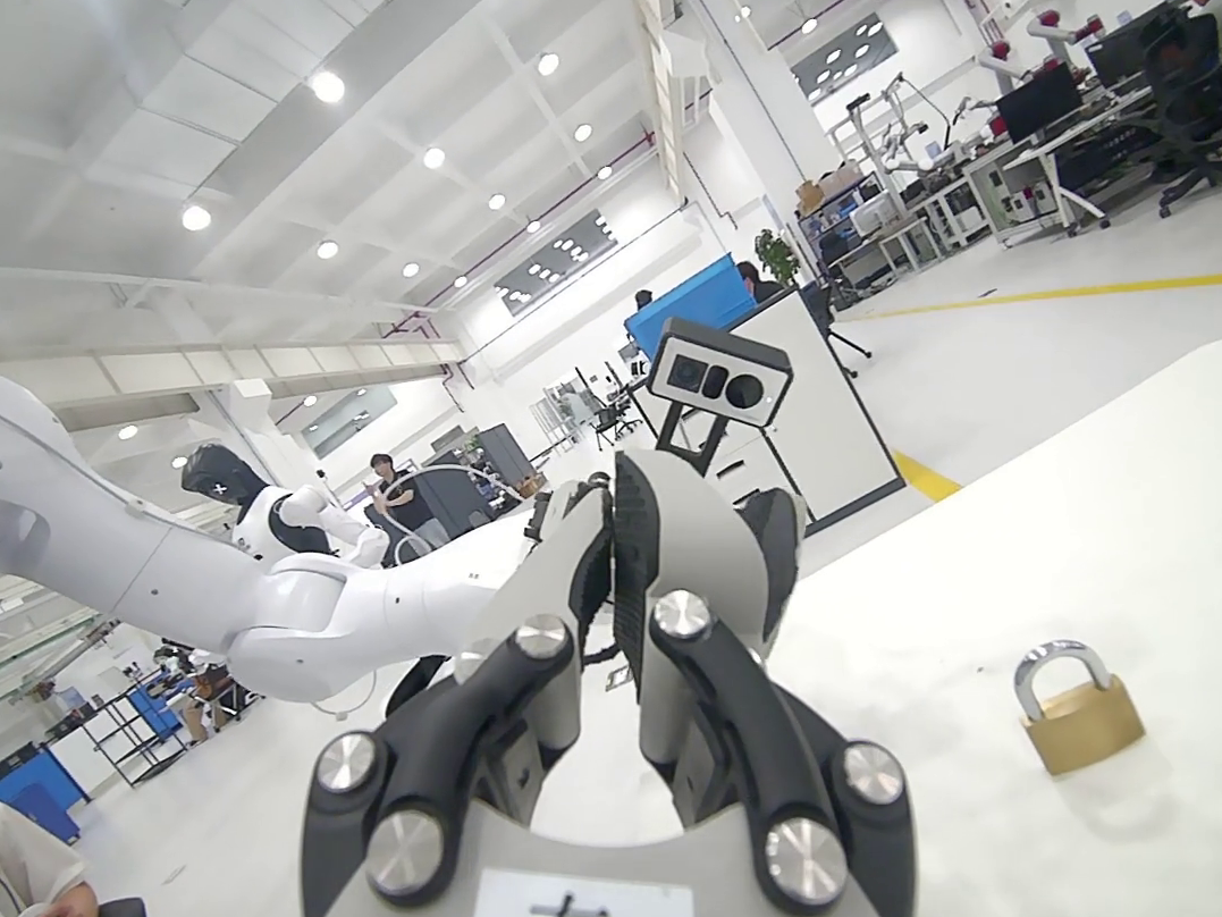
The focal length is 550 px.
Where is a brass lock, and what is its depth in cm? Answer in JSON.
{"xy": [1076, 714], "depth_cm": 22.1}
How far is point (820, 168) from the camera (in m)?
4.737
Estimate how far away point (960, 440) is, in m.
2.168
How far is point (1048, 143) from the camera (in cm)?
344.7
